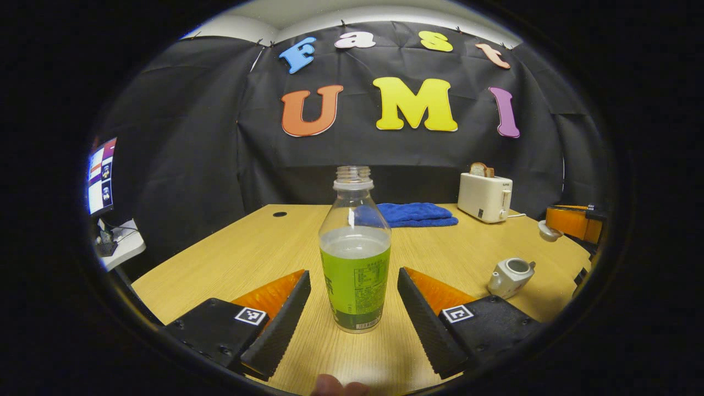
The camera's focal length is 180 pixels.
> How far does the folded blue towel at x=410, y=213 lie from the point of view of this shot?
0.493 meters.
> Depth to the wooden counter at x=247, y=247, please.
0.356 meters.
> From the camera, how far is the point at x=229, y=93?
0.579 meters.
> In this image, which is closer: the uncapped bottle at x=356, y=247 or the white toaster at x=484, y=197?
The uncapped bottle.
